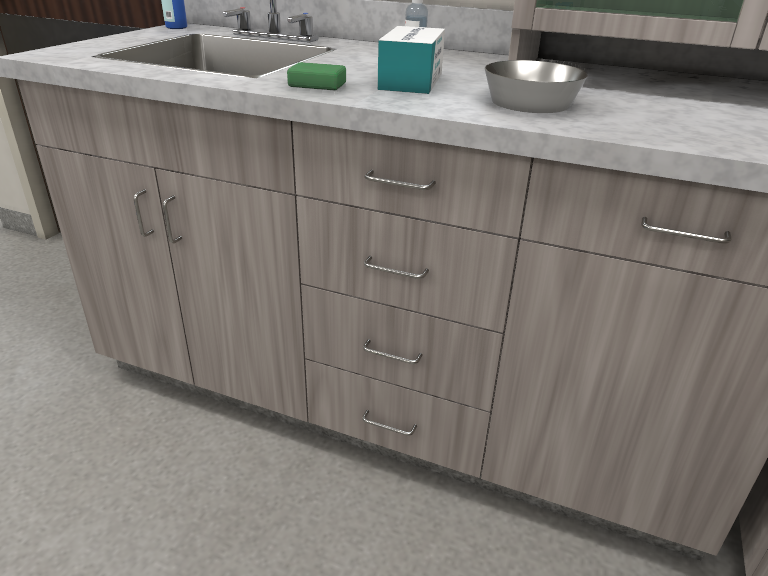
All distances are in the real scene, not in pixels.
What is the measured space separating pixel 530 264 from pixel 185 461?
1.02m

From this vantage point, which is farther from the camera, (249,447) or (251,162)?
(249,447)

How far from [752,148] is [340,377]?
92.4 centimetres

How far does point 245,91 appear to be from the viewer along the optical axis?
1.10 m

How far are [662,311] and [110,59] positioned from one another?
1237mm

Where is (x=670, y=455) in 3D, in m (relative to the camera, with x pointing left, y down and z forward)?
(-0.553, 0.323, 1.149)

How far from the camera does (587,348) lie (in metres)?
1.11

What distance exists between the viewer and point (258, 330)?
1.42m

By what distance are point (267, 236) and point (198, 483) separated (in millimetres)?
660

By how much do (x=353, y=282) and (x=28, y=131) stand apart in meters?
1.84

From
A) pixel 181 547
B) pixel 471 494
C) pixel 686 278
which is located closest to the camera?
pixel 686 278

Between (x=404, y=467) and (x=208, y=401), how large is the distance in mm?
606

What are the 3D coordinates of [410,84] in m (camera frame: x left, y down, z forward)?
(-0.050, -0.382, 1.119)

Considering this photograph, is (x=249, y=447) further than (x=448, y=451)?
Yes

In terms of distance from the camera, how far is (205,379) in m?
1.59

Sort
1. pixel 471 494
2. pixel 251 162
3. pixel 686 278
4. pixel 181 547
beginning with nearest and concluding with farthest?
pixel 686 278
pixel 251 162
pixel 181 547
pixel 471 494

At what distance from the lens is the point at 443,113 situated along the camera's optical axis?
1010mm

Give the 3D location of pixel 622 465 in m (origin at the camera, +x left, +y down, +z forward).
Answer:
(-0.482, 0.359, 1.204)

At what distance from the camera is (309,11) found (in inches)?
63.37

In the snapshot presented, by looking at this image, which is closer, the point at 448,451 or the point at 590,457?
the point at 590,457

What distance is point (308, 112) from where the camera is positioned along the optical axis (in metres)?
1.07

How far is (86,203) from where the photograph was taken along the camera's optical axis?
143.8cm

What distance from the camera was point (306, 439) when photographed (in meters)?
1.60
